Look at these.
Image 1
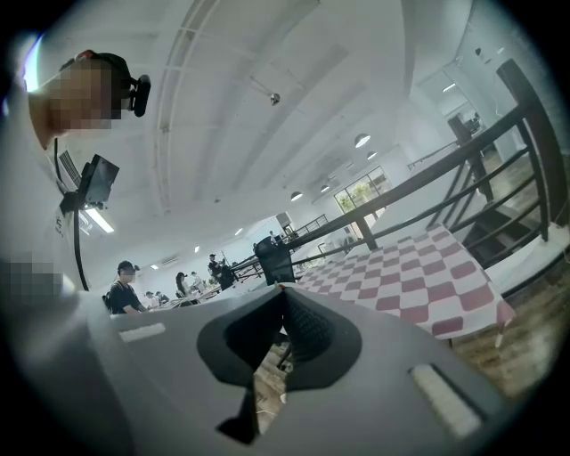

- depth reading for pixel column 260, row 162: 4.33 m
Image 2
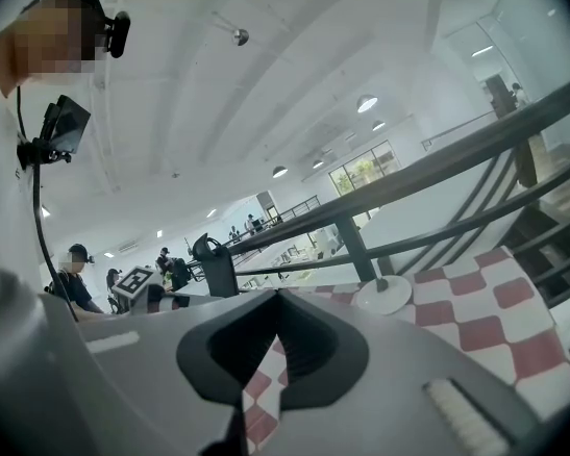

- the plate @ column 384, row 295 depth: 0.39 m
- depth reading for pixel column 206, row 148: 3.78 m
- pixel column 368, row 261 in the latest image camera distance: 0.57 m
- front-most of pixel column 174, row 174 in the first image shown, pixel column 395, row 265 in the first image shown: pixel column 395, row 265 in the first image shown
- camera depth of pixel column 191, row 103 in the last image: 2.29 m
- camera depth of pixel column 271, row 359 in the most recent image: 0.38 m
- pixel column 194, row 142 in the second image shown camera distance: 3.33 m
